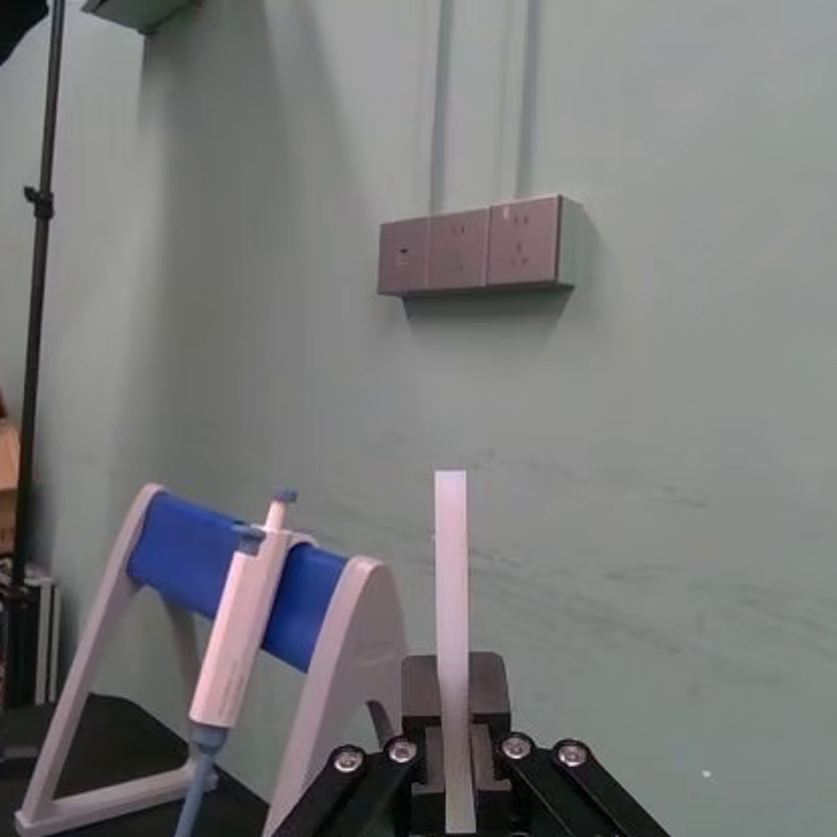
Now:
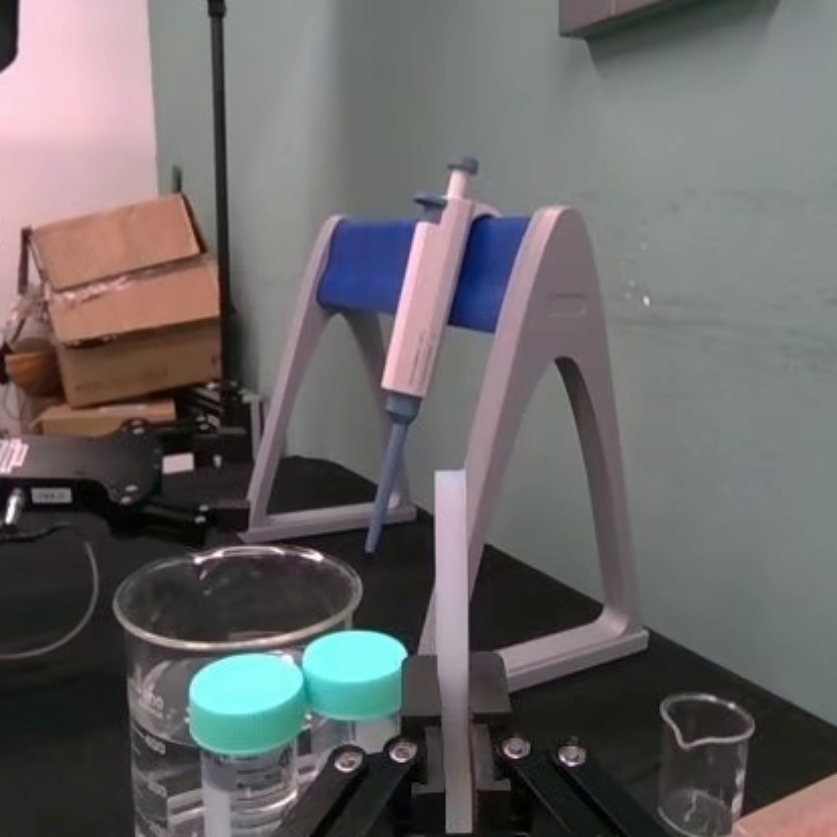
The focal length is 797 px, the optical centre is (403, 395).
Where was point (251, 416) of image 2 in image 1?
[40, 602]
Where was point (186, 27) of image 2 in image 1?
[7, 183]
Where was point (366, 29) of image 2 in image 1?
[195, 235]
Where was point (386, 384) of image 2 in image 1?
[194, 715]
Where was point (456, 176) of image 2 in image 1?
[276, 507]
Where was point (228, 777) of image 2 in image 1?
out of view
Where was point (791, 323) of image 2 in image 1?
[575, 589]
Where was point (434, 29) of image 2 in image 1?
[262, 253]
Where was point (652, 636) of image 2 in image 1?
out of view
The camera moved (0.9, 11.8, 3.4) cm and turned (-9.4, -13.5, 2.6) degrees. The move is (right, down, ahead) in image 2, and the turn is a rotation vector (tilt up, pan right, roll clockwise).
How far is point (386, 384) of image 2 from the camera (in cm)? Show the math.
Match in image 1: (194, 715)
Lens distortion: small
Without the rotation = (194, 715) rotated by (9.4, 13.5, -2.6) degrees = (403, 568)
Parallax in y = 568 − 384 = 184 px
Pixels from centre = 568 − 395 = 173 px
Depth = (focal length × move down − pixels from centre × move ahead) ÷ parallax = (797 × 11.8 − 173 × 3.4) ÷ 184 = (9404.6 − 588.2) ÷ 184 = 8816.4 ÷ 184 = 47.9 cm
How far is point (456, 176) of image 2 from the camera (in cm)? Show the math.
Match in image 1: (276, 507)
Lens distortion: small
Without the rotation = (276, 507) rotated by (9.4, 13.5, -2.6) degrees = (468, 376)
Parallax in y = 376 − 176 = 200 px
Pixels from centre = 376 − 395 = -19 px
Depth = (focal length × move down − pixels from centre × move ahead) ÷ parallax = (797 × 11.8 − (-19) × 3.4) ÷ 200 = (9404.6 − (-64.6)) ÷ 200 = 9469.2 ÷ 200 = 47.3 cm
